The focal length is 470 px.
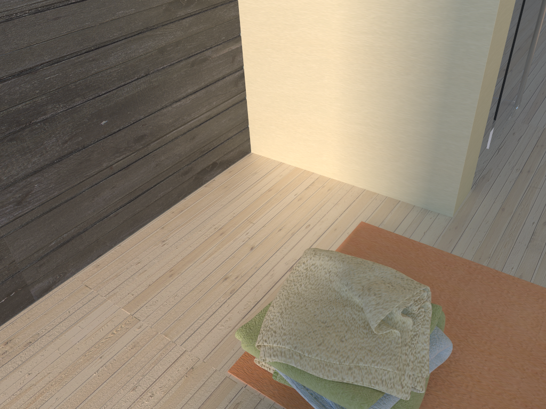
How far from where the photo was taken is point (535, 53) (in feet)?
9.46

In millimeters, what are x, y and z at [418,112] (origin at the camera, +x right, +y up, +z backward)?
(464, 294, -1504)

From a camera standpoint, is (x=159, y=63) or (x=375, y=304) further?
(x=159, y=63)

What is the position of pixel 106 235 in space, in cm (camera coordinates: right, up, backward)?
(-54, -10, -154)

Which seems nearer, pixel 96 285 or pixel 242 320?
pixel 242 320

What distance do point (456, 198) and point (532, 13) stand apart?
2.73 ft

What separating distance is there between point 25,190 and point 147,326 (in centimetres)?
49

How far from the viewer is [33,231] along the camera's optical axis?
1.32 metres

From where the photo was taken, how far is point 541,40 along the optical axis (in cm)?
307

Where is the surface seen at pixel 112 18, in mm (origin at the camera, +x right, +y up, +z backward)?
(-446, 517, -1312)

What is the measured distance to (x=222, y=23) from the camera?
1670mm

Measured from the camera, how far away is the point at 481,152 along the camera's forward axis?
1.97m

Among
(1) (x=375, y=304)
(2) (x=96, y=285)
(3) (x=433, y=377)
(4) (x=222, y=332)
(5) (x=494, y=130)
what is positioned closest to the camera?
(1) (x=375, y=304)

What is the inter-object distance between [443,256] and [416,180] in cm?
30

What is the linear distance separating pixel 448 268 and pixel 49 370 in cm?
114

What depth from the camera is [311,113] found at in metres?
1.76

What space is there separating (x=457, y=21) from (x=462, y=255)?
0.69m

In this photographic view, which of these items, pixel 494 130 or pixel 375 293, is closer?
pixel 375 293

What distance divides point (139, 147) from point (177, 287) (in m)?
0.48

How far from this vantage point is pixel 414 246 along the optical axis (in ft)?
4.96

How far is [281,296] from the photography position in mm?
1157

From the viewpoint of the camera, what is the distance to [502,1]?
1241 millimetres

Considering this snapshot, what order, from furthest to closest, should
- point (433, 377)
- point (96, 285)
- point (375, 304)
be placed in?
point (96, 285), point (433, 377), point (375, 304)
